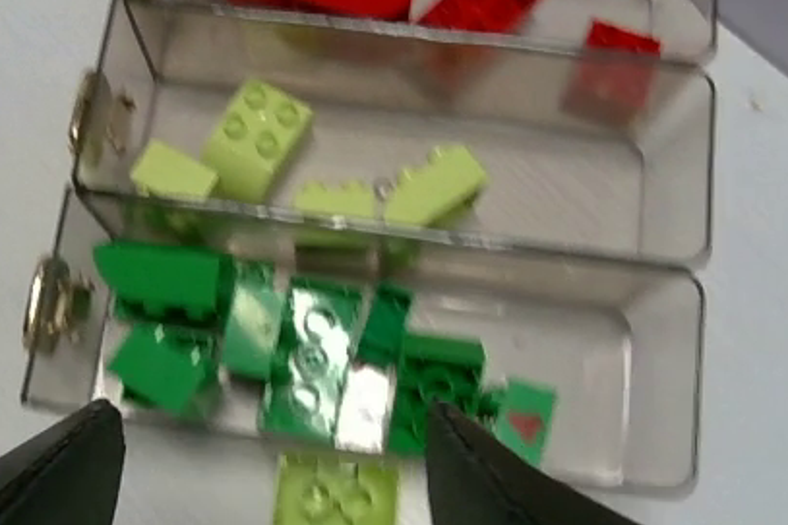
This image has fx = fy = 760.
The distance separating the dark green lego located at (440, 367) from the fingertips is 15.1 centimeters.
